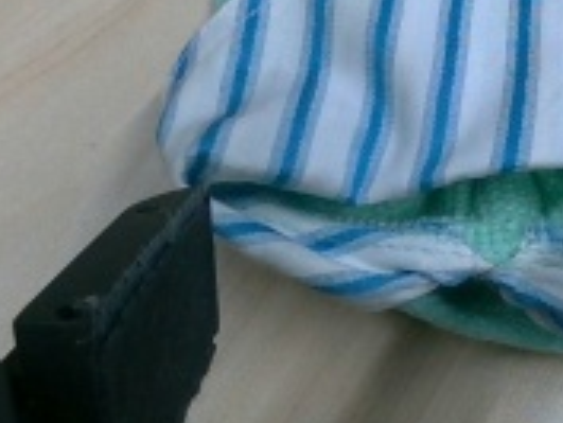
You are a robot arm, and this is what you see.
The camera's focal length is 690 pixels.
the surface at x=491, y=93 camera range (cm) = 12.4
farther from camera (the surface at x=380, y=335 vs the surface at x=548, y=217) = surface at x=380, y=335
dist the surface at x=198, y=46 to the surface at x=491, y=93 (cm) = 5.8
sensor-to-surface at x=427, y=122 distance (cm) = 12.3
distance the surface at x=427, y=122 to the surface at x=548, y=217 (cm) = 2.9
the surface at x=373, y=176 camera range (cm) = 12.4
